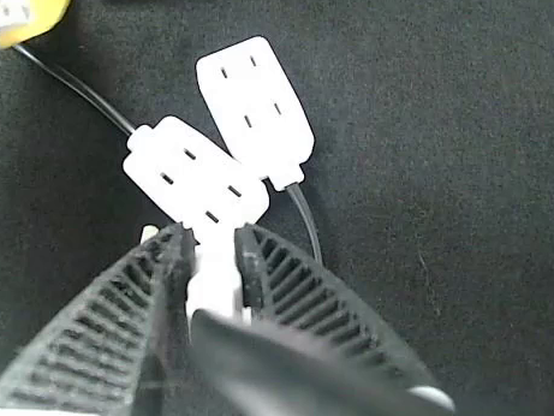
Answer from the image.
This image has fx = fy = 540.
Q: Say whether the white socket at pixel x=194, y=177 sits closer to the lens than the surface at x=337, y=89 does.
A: yes
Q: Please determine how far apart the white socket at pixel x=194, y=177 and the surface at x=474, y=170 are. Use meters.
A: 0.105 m
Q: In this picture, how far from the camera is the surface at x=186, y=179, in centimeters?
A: 18.6 cm
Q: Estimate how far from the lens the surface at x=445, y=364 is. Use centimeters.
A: 19.5 cm
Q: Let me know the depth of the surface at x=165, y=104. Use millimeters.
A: 214 mm
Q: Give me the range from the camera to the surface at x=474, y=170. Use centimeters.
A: 20.9 cm
